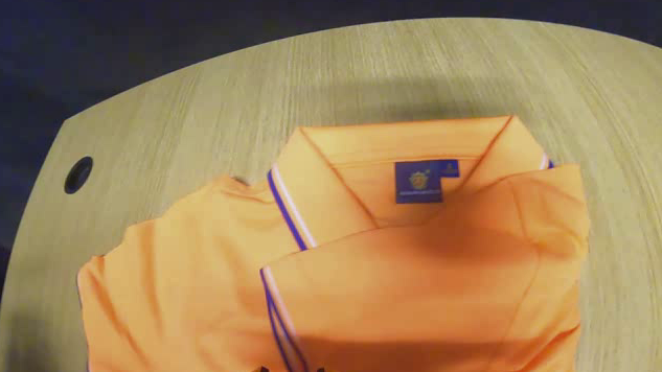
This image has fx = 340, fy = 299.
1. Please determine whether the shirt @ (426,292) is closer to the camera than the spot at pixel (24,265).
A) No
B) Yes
B
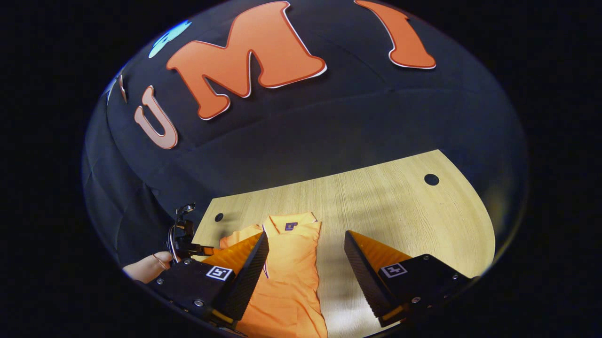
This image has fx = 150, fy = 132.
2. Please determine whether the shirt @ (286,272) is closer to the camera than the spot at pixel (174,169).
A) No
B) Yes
B
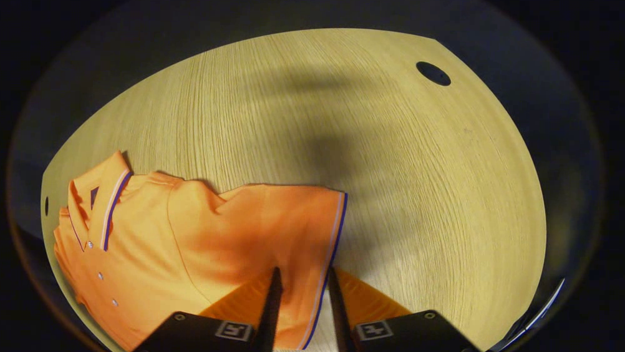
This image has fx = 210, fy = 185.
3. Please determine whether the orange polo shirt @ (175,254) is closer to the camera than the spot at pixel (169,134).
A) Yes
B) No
A
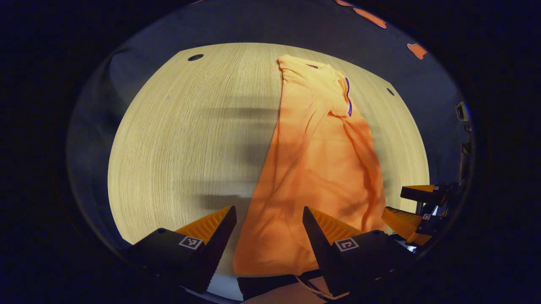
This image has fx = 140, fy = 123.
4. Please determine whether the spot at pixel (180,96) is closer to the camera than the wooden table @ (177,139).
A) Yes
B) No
B
